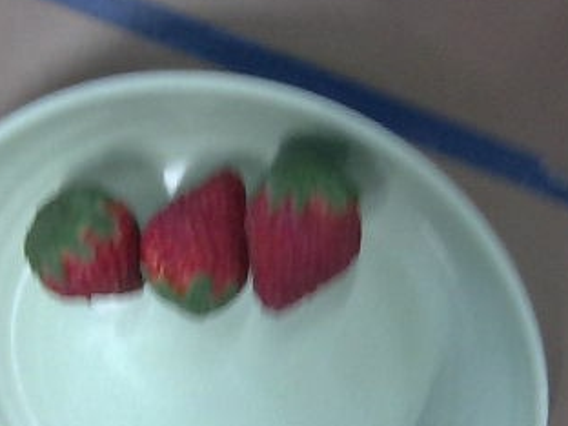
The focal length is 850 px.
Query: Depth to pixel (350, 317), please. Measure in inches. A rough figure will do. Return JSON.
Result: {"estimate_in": 10}
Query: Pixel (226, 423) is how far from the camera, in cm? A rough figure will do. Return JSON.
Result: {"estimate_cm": 27}
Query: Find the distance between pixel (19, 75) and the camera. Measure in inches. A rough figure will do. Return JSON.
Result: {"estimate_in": 9}
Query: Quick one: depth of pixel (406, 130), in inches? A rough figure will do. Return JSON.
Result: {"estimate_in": 9}
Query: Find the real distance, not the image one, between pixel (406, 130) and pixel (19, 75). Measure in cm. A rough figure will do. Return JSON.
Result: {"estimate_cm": 11}
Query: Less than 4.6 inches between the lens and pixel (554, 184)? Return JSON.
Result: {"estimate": false}
